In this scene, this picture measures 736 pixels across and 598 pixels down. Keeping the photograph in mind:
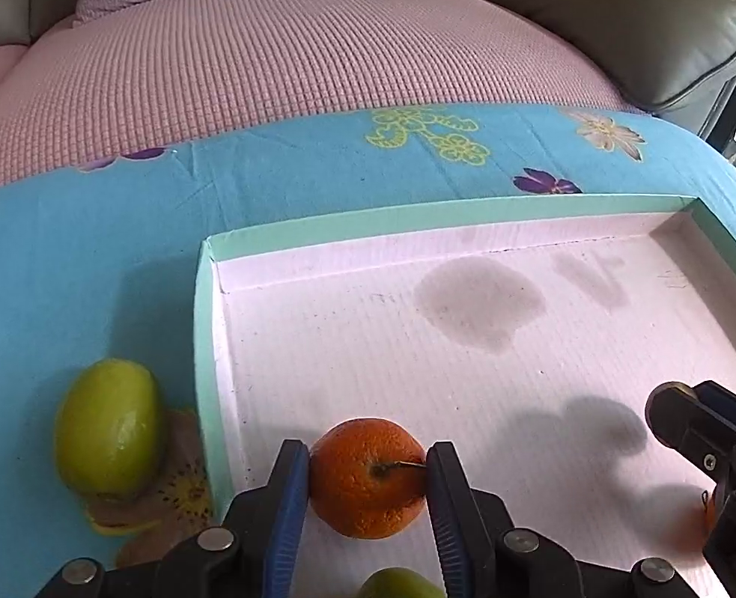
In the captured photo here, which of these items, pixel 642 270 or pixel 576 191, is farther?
pixel 576 191

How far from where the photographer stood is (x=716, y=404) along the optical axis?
4.67 inches

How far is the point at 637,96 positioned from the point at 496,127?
290 millimetres

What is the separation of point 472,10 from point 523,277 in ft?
1.450

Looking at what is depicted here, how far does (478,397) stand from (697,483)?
10.9 cm

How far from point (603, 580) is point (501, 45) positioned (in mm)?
482

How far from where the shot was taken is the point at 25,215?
20.4 centimetres

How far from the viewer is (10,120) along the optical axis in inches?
11.05

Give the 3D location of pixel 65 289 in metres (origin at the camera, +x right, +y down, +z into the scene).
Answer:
(-0.139, -0.007, 0.179)

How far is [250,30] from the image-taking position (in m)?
0.372

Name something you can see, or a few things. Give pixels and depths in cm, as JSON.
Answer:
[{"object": "flowered blue cloth", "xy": [3, 269], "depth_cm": 18.0}, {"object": "mint-rimmed tray", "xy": [430, 226], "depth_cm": 19.7}, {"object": "green fruit", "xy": [109, 426], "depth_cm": 11.9}]

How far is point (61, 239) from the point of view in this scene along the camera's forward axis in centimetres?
19.7

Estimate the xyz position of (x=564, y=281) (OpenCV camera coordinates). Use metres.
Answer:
(0.096, -0.010, 0.211)

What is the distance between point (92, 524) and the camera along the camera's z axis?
0.401 ft

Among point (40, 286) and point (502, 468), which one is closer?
point (502, 468)

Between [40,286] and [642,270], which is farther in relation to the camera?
[642,270]

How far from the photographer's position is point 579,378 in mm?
176

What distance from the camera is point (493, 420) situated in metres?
0.161
